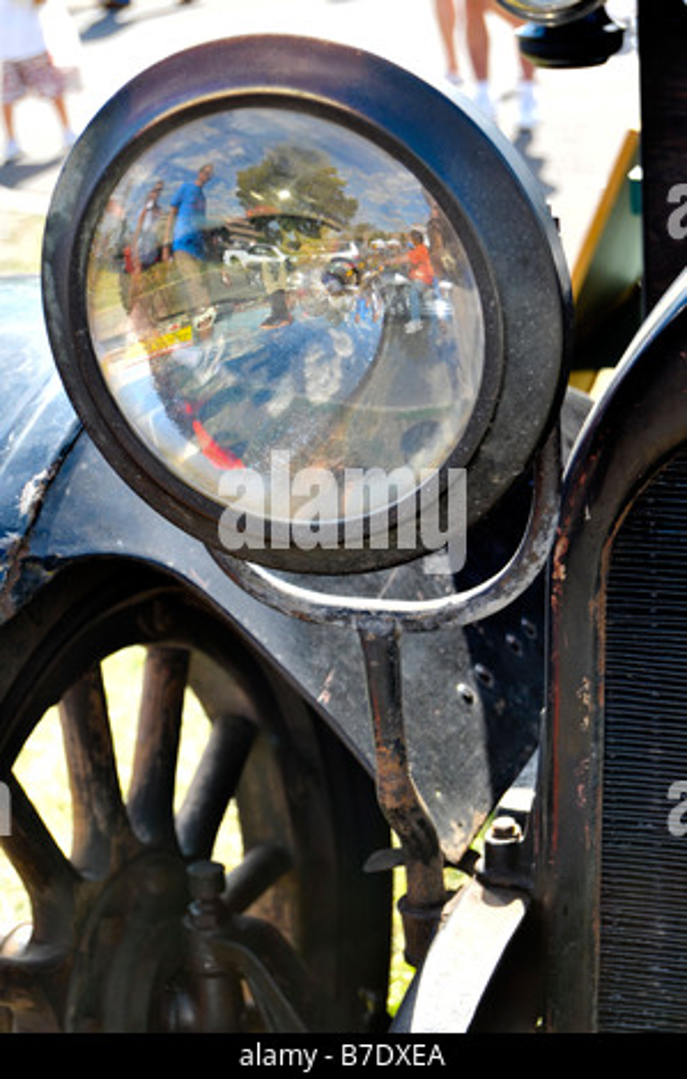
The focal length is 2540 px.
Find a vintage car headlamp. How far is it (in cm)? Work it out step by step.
Pixel: (302, 299)
Edges: (113, 102), (495, 501)
Apparent size = sqrt((495 - 113)^2 + (501 - 102)^2) = 552 px
True size: about 27.9 cm
Distance from the camera = focal length * true size / apparent size = 2540 * 27.9 / 552 = 128.4 cm
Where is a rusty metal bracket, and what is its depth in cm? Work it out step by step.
Pixel: (387, 676)
Edges: (410, 960), (557, 428)
Apparent size = sqrt((557 - 410)^2 + (960 - 428)^2) = 552 px
True size: about 30.4 cm
Distance from the camera = focal length * true size / apparent size = 2540 * 30.4 / 552 = 139.9 cm
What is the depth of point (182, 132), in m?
1.260
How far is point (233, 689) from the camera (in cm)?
180.4
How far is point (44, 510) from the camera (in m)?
1.557
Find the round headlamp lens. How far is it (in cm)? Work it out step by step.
Pixel: (281, 308)
Edges: (120, 184), (460, 437)
Apparent size = sqrt((460 - 120)^2 + (437 - 184)^2) = 424 px
True size: about 21.6 cm
Distance from the camera = focal length * true size / apparent size = 2540 * 21.6 / 424 = 129.4 cm
